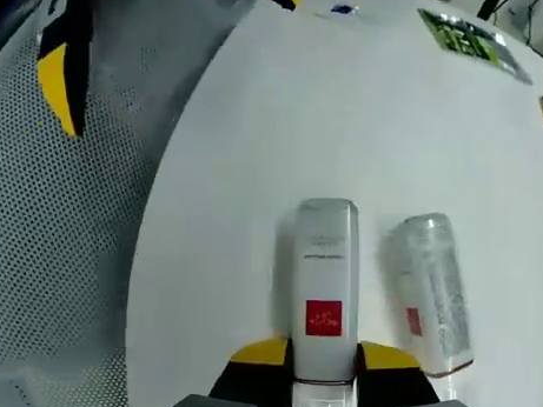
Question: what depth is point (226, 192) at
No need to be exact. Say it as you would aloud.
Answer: Fifteen centimetres

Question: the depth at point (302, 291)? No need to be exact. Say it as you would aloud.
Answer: Ten centimetres

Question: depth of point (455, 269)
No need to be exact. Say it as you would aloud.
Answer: Nine centimetres

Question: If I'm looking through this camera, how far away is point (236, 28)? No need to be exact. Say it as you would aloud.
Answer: Twenty-two centimetres

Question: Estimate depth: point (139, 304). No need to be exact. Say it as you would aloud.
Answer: Thirteen centimetres

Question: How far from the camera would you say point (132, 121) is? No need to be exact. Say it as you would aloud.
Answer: Sixteen centimetres

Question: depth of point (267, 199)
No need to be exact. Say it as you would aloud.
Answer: Fourteen centimetres

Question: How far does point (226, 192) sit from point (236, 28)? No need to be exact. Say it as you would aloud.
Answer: Nineteen centimetres

